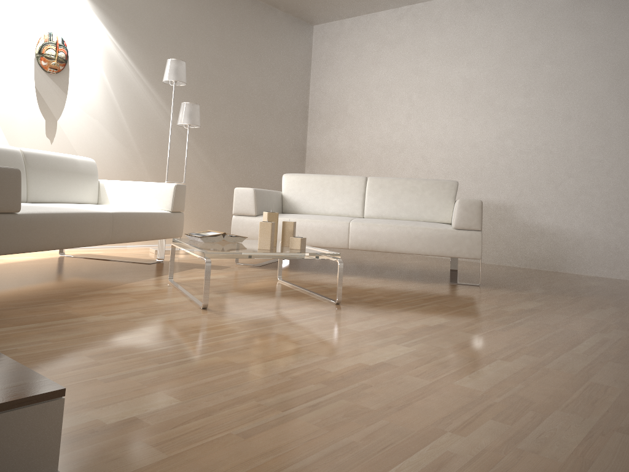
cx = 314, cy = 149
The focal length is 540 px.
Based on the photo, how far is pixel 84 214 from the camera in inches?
114

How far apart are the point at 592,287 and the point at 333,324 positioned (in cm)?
253

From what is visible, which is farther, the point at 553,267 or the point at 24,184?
the point at 553,267

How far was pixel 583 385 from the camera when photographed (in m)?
1.60

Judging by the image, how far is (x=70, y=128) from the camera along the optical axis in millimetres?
4514

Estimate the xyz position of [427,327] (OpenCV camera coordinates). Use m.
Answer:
(0.48, 0.75, 2.27)

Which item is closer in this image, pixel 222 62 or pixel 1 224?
pixel 1 224

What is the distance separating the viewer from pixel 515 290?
352 cm

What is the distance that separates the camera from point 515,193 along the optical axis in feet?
16.9

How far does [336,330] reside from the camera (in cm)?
212

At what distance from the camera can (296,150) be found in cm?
675

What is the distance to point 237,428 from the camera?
117 centimetres

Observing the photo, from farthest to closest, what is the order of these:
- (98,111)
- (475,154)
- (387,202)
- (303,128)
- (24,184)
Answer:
(303,128) > (475,154) > (98,111) > (387,202) > (24,184)

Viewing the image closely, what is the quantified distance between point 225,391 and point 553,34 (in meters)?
4.79

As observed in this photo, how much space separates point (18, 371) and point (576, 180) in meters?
4.81

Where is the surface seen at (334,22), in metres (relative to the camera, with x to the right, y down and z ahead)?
(0.25, -1.62, 6.83)

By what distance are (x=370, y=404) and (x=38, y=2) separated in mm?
4213

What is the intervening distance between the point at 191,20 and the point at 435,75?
2641 mm

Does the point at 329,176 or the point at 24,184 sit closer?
the point at 24,184

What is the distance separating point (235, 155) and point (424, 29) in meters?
2.52

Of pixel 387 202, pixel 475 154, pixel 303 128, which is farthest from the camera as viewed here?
pixel 303 128

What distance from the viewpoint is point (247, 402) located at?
132 cm

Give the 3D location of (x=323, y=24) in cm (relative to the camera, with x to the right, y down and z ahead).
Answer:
(12, -162, 695)
